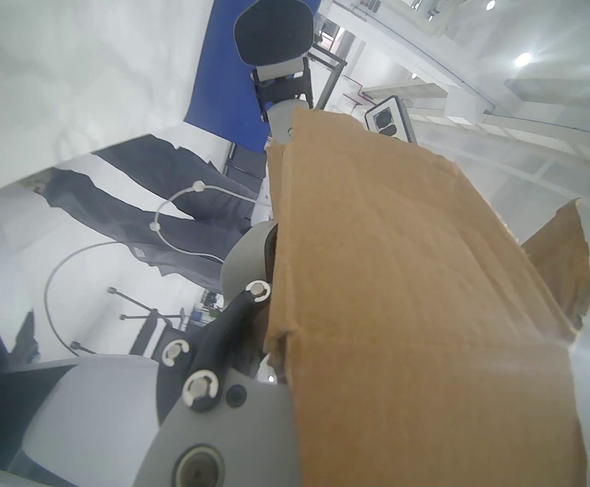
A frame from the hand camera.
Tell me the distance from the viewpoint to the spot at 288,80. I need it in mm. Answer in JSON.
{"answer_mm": 182}
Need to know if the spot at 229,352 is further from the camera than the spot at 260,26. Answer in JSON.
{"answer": false}
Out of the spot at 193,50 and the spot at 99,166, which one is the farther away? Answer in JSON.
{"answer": "spot at 99,166"}
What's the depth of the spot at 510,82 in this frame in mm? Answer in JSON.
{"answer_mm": 4317}
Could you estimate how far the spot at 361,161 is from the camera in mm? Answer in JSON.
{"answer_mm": 95}
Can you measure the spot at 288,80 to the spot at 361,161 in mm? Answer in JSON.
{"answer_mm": 137}
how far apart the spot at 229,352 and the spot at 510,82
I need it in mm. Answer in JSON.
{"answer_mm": 7458}
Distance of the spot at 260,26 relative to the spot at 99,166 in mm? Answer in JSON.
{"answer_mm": 1518}
